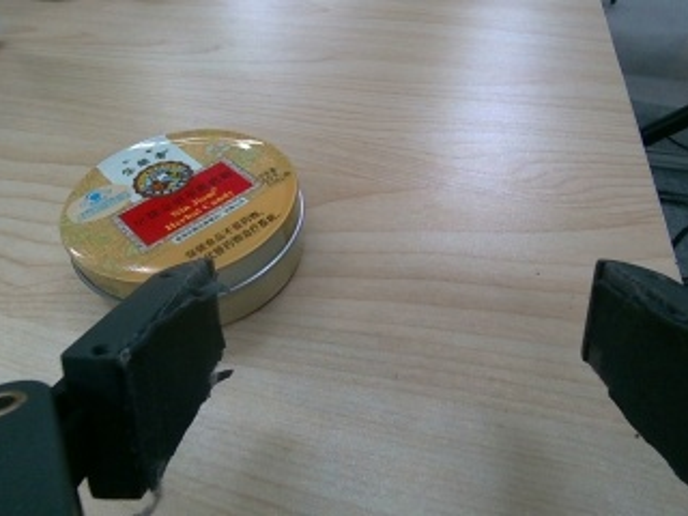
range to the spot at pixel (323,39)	26.5 cm
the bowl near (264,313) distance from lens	No bowl visible
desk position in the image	(448,130)
